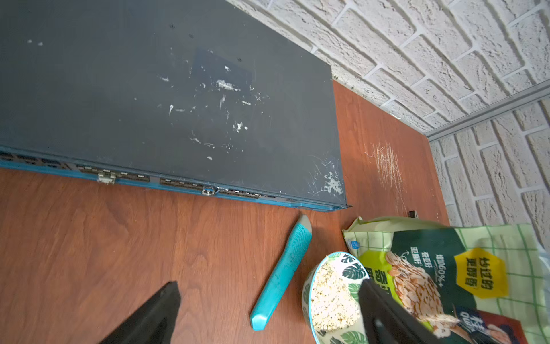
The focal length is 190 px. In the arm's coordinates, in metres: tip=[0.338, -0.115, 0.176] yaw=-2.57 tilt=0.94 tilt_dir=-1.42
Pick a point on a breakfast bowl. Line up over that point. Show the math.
Breakfast bowl: at (333, 282)
Going straight down, the gripper lands at: (202, 268)
Gap right in the picture ≈ 0.181 m
Gap up in the picture ≈ -0.021 m
Picture right, in the arm's axes = (cos(yaw), sin(yaw)) = (cos(-2.57), sin(-2.57)) = (-0.841, -0.541)
Picture up, in the arm's axes = (-sin(yaw), cos(yaw)) = (0.541, -0.841)
Move = gap right × picture right + gap up × picture up = 0.181 × (-0.841, -0.541) + (-0.021) × (0.541, -0.841) = (-0.164, -0.080) m
Target = tip + move = (0.338, -0.115) + (-0.164, -0.080) = (0.174, -0.195) m
Length of the move = √((-0.164)² + (-0.080)²) = 0.182 m
Lined up before the move (within 0.02 m)? 0.182 ≥ 0.02, so no
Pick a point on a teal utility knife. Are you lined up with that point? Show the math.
Teal utility knife: at (298, 241)
Going straight down, the gripper lands at: (202, 268)
Gap right in the picture ≈ 0.131 m
Gap up in the picture ≈ 0.031 m
Picture right, in the arm's axes = (cos(yaw), sin(yaw)) = (cos(-2.57), sin(-2.57)) = (-0.841, -0.541)
Picture up, in the arm's axes = (-sin(yaw), cos(yaw)) = (0.541, -0.841)
Move = gap right × picture right + gap up × picture up = 0.131 × (-0.841, -0.541) + 0.031 × (0.541, -0.841) = (-0.093, -0.097) m
Target = tip + move = (0.338, -0.115) + (-0.093, -0.097) = (0.245, -0.212) m
Length of the move = √((-0.093)² + (-0.097)²) = 0.134 m
Lined up (within 0.02 m)? 0.134 ≥ 0.02, so no
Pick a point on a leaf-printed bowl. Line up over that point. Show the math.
Leaf-printed bowl: at (344, 263)
Going straight down, the gripper lands at: (202, 268)
Gap right in the picture ≈ 0.194 m
Gap up in the picture ≈ 0.004 m
Picture right, in the arm's axes = (cos(yaw), sin(yaw)) = (cos(-2.57), sin(-2.57)) = (-0.841, -0.541)
Picture up, in the arm's axes = (-sin(yaw), cos(yaw)) = (0.541, -0.841)
Move = gap right × picture right + gap up × picture up = 0.194 × (-0.841, -0.541) + 0.004 × (0.541, -0.841) = (-0.161, -0.108) m
Target = tip + move = (0.338, -0.115) + (-0.161, -0.108) = (0.177, -0.223) m
Length of the move = √((-0.161)² + (-0.108)²) = 0.194 m
Lined up before the move (within 0.02 m)? 0.194 ≥ 0.02, so no
